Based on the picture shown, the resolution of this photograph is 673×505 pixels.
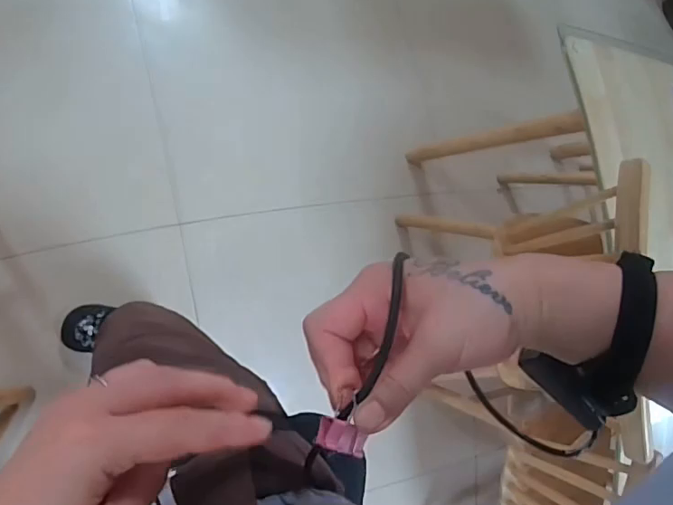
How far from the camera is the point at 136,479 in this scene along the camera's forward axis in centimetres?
22.0

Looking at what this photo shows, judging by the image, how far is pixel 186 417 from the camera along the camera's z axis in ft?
0.731

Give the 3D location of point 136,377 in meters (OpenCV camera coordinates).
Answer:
(-0.092, 0.057, 0.240)

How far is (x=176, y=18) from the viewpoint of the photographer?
4.701ft

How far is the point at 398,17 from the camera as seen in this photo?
180.5 centimetres

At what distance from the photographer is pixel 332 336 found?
294mm

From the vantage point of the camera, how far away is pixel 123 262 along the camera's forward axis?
4.229ft

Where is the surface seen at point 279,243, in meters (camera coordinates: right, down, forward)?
(-0.150, -0.021, 1.477)

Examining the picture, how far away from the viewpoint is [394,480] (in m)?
1.583

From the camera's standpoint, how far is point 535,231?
1153 mm

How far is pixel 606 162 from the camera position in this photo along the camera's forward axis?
0.963m

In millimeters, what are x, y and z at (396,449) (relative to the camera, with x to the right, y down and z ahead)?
(199, 568, 1594)
